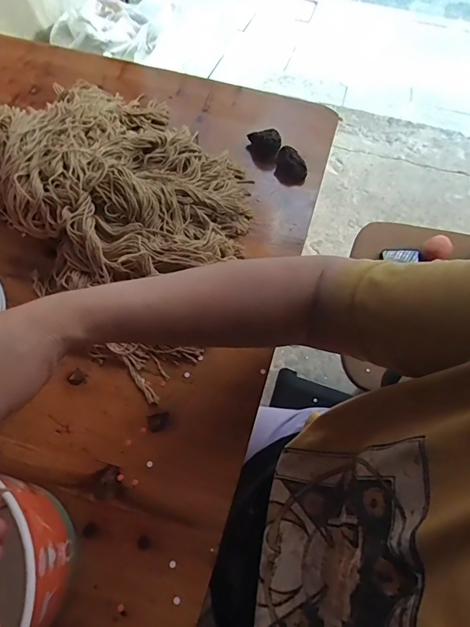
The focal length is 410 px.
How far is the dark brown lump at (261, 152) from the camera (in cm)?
53.0
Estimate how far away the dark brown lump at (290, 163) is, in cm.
51.4
